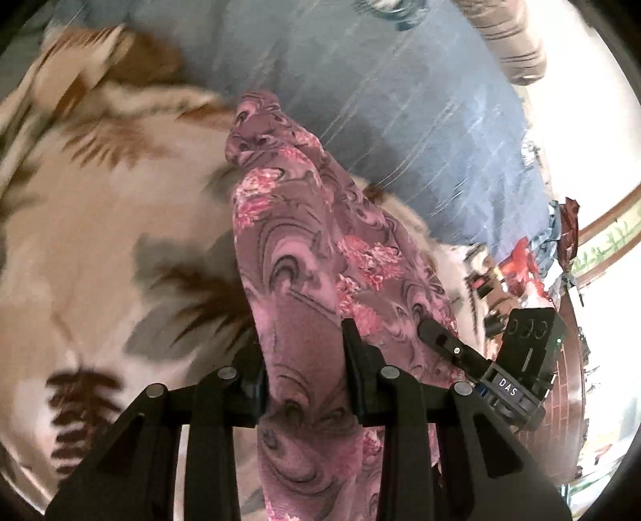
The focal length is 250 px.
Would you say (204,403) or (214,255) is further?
(214,255)

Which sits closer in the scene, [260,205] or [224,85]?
[260,205]

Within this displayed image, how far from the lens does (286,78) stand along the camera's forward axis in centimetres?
27.4

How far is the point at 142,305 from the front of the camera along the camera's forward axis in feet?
0.458

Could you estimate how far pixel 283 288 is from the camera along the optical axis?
0.096 m

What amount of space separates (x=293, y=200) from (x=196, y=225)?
108mm

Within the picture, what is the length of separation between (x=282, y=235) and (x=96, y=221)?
0.155 meters

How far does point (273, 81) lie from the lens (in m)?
0.274

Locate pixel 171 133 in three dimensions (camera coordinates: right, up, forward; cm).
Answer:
(-15.2, 14.7, 21.9)

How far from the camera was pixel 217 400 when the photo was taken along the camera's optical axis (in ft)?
0.212

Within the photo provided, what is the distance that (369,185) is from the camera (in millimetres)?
440

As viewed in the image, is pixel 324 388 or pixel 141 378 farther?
pixel 141 378

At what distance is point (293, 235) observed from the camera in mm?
109

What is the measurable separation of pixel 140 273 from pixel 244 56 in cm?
30.0

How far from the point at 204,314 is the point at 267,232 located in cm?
9.1

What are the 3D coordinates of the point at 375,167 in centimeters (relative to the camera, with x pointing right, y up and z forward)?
(12.3, 17.4, 40.9)

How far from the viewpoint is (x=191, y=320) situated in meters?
0.154

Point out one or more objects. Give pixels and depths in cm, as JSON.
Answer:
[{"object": "mauve garment", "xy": [304, 249], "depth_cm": 10.8}, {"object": "cream fleece blanket", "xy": [99, 240], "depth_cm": 13.5}]
